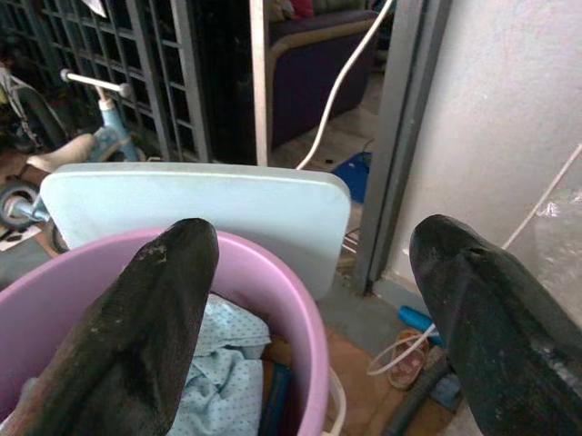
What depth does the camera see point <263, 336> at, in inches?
11.8 inches
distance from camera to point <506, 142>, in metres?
0.639 metres
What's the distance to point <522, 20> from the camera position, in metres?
0.540 metres
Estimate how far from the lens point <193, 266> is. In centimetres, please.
8.3 centimetres
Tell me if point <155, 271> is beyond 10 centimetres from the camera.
no
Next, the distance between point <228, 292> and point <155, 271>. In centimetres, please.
31.6 centimetres
